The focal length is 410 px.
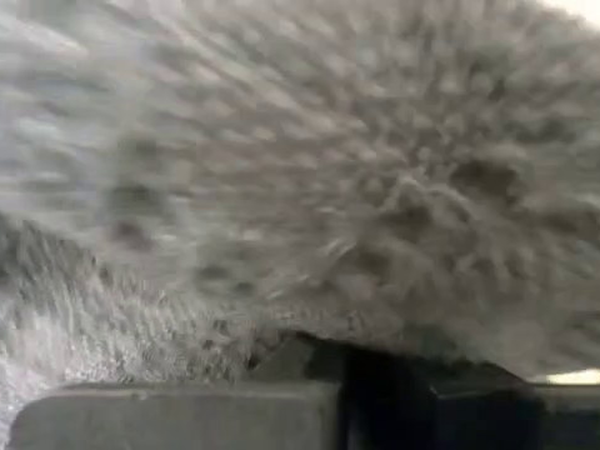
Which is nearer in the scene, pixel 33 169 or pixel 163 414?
pixel 163 414

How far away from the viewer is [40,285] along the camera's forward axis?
0.273ft

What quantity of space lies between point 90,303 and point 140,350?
0.014m

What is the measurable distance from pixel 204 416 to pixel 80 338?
6.0 centimetres

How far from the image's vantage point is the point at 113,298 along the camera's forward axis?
83 millimetres

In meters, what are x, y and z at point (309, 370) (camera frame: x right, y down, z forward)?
(0.001, 0.022, 0.062)

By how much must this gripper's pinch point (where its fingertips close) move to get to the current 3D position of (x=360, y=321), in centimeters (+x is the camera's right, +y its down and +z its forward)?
(-0.4, -0.1, -3.0)

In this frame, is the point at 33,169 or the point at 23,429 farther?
the point at 33,169

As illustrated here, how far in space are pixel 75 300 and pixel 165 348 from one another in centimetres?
2.0

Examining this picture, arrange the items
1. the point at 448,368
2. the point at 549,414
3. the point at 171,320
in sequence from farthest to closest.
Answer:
the point at 171,320
the point at 448,368
the point at 549,414

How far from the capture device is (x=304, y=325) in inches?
3.09

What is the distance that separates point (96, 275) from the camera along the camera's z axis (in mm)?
83

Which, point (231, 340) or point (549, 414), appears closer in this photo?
point (549, 414)

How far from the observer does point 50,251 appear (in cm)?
8.3

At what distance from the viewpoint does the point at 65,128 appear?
74 millimetres

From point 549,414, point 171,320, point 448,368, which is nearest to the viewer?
point 549,414

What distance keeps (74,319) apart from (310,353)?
0.163 feet

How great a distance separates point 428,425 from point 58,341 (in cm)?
7.3

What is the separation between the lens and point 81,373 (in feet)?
0.276

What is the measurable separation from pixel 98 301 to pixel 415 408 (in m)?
0.064

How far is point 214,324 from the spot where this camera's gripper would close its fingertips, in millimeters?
42

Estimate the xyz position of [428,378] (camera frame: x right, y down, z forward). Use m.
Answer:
(0.019, 0.023, 0.059)

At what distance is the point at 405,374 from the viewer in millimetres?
65

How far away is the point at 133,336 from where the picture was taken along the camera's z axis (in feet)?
0.272

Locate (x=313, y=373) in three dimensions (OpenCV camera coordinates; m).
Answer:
(0.002, 0.022, 0.061)
